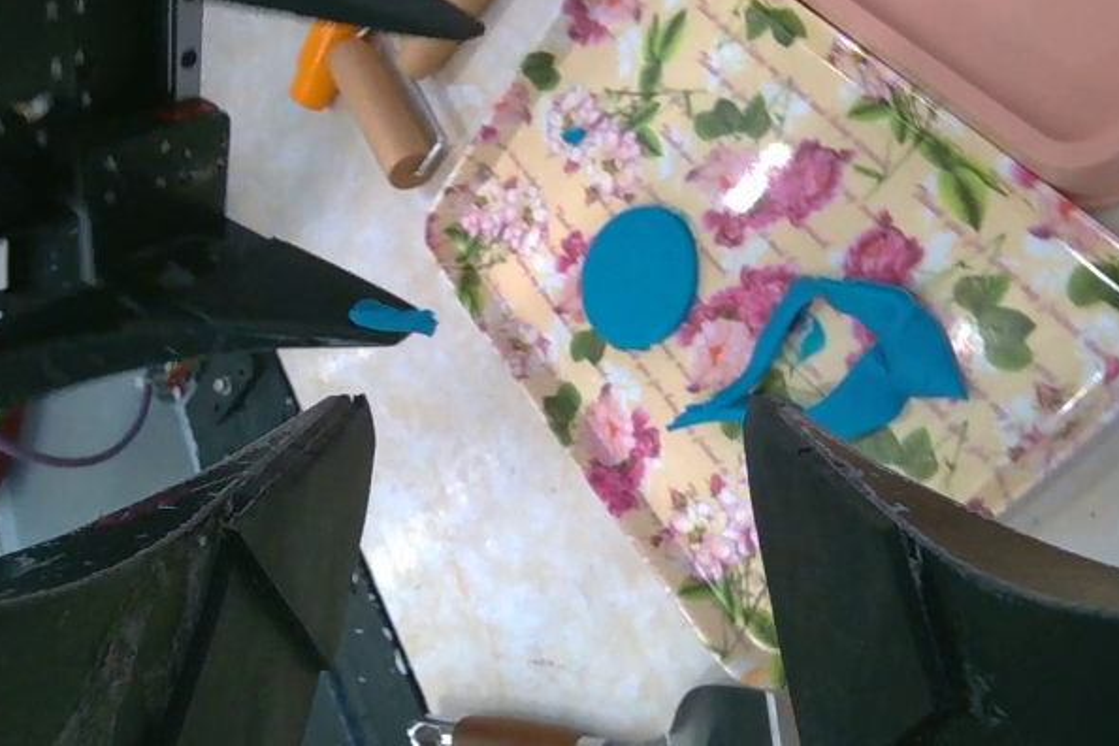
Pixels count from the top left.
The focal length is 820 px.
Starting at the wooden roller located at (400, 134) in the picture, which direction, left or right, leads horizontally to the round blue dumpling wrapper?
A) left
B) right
B) right
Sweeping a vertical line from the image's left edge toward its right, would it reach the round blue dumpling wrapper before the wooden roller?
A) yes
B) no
B) no
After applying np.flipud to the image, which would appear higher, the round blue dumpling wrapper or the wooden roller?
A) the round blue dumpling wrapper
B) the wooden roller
A) the round blue dumpling wrapper
